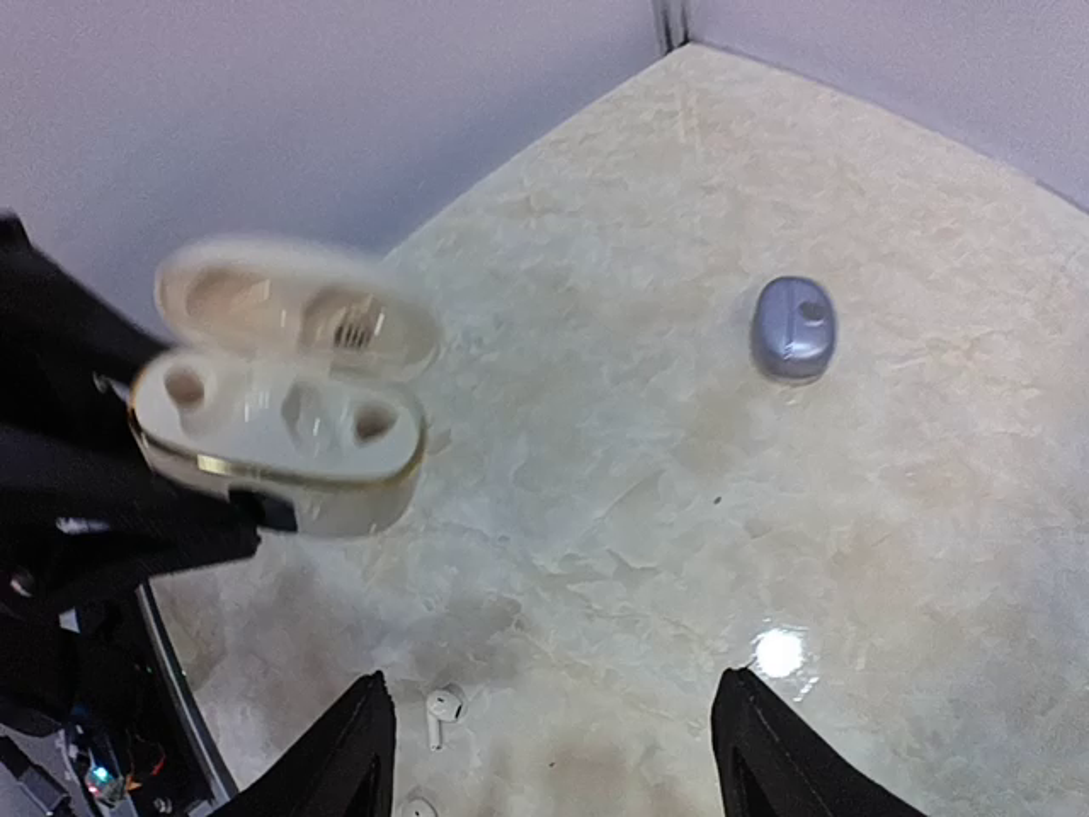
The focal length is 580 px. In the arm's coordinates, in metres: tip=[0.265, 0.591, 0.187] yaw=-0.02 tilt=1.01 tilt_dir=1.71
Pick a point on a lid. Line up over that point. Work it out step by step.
Lid: at (256, 297)
Spot straight below the gripper: (648, 715)
Gap right in the image ≈ -0.039 m
Gap up in the image ≈ 0.059 m
Image right, in the arm's axes = (cos(yaw), sin(yaw)) = (cos(-0.02), sin(-0.02)) = (1.000, -0.020)
Image up, in the arm's axes = (-sin(yaw), cos(yaw)) = (0.020, 1.000)
Move = gap right × image right + gap up × image up = -0.039 × (1.000, -0.020) + 0.059 × (0.020, 1.000) = (-0.038, 0.060) m
Goal = tip + move = (0.265, 0.591) + (-0.038, 0.060) = (0.227, 0.651) m
Length of the move = √((-0.038)² + 0.060²) = 0.071 m
Lined up before the move (within 0.02 m)? 0.071 ≥ 0.02, so no
